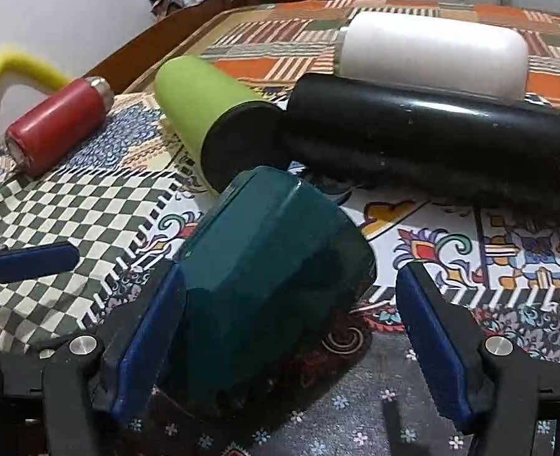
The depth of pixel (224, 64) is ninety-one centimetres.
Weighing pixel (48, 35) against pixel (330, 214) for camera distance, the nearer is pixel (330, 214).
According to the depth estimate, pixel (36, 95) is one hundred nineteen centimetres from the camera.
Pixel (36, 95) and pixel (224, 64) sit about eighty-five centimetres from each other.
